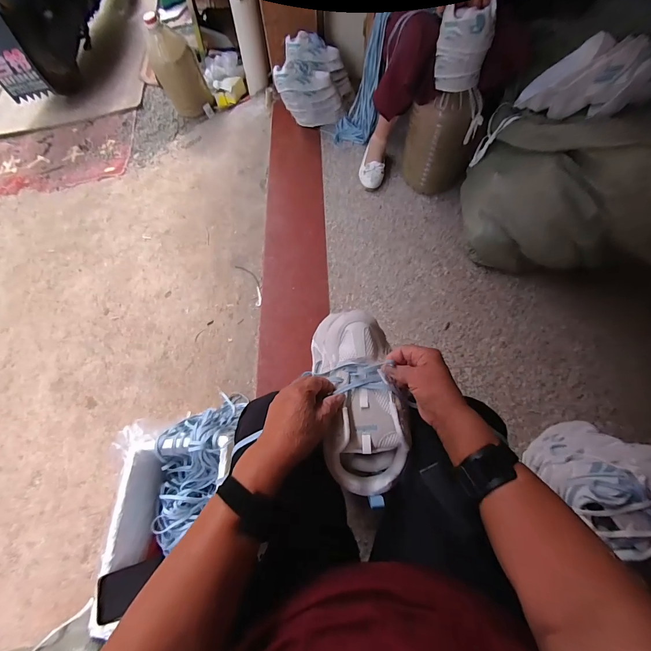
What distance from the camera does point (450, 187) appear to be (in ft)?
3.817

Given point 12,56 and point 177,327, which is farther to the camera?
point 12,56

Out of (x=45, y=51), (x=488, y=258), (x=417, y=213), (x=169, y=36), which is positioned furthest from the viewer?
(x=45, y=51)

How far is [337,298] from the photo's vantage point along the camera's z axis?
1.021 meters

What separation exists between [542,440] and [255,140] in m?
1.457

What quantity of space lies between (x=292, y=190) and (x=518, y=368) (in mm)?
960

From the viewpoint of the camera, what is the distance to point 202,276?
44.75 inches

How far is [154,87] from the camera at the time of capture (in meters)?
1.689

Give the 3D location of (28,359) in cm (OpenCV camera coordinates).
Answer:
(-100.0, 11.4, 110.5)

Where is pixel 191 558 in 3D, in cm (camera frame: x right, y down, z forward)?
(-11.7, 20.3, 28.7)

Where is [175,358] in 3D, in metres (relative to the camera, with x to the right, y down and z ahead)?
(-0.463, 0.103, 1.014)

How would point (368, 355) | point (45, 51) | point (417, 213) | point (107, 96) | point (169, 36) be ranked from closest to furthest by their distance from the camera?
point (368, 355) < point (417, 213) < point (169, 36) < point (45, 51) < point (107, 96)

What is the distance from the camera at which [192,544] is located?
0.966ft

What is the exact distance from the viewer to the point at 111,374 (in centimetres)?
102.7

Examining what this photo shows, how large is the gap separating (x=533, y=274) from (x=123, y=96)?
223.0 cm

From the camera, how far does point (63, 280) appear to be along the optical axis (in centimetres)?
122.2

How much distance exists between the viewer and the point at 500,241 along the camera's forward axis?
0.948 meters

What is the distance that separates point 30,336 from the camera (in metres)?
1.138

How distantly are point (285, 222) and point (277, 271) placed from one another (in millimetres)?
208

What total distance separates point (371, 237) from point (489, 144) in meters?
0.446

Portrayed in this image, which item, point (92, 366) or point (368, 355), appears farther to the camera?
point (92, 366)

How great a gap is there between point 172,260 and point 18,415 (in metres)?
0.674
